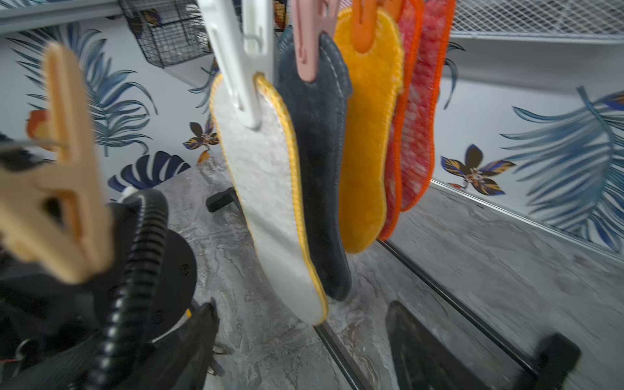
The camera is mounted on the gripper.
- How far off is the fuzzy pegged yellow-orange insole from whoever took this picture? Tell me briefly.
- Roughly 136 millimeters from the viewpoint.
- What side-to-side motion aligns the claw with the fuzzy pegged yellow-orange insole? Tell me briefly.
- Roughly 45 millimeters right for the fuzzy pegged yellow-orange insole.
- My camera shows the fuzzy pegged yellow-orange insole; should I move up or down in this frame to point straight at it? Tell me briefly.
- Should be up.
